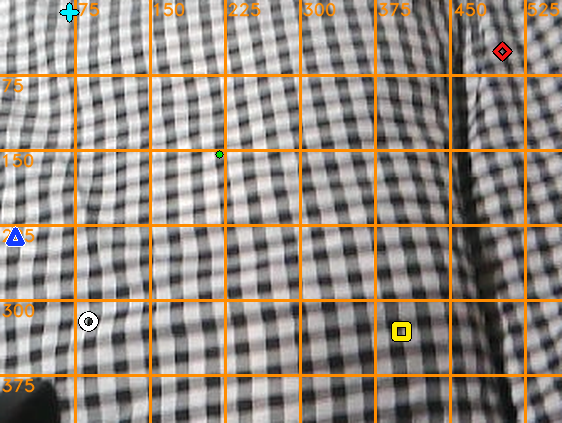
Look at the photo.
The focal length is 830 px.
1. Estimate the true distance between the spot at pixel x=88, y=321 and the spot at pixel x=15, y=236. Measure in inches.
approximately 3.8 inches
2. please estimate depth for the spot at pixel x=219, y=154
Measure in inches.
approximately 25.2 inches
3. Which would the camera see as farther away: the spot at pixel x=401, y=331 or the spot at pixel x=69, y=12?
the spot at pixel x=69, y=12
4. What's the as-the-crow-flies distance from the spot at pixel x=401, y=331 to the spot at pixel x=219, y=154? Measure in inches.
approximately 7.8 inches
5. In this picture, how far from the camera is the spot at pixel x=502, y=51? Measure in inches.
approximately 29.5 inches
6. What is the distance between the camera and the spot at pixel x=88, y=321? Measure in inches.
approximately 24.7 inches
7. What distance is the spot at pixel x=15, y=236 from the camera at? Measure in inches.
approximately 26.4 inches
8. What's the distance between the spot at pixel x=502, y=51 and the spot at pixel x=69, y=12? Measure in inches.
approximately 16.1 inches
